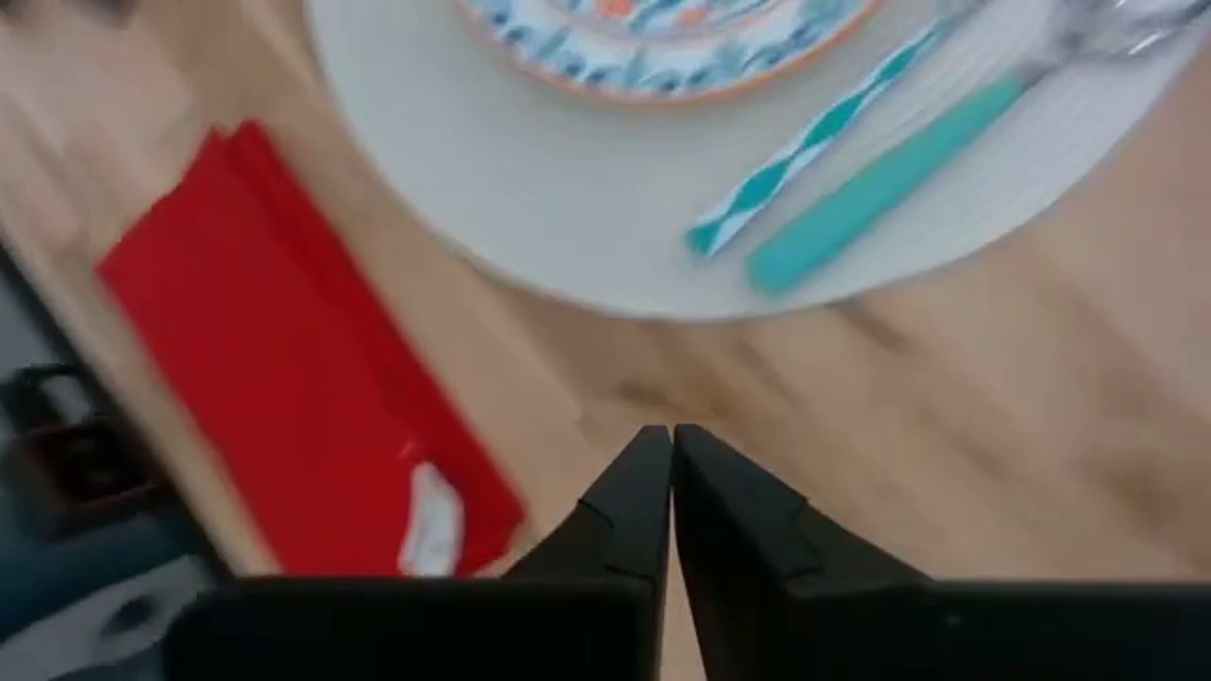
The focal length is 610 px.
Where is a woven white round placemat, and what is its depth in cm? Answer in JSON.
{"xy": [561, 182], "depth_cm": 25.4}
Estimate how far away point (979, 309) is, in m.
0.23
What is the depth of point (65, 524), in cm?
25.9
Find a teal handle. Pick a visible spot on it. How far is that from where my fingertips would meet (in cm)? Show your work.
Where the fingertips would meet: at (667, 449), depth ≈ 10.9 cm
Teal handle: at (808, 243), depth ≈ 22.4 cm
Forward = object depth - fingertip depth = 22.4 - 10.9 = 11.5 cm
Right of the fingertips ≈ 6.3 cm
Down from the fingertips ≈ -5.6 cm
Straight-line distance = √(forward² + right² + down²) = √(11.5² + 6.3² + (-5.6)²) = 14.3 cm
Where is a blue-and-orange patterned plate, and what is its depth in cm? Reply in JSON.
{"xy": [632, 50], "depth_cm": 23.7}
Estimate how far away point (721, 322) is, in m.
0.24
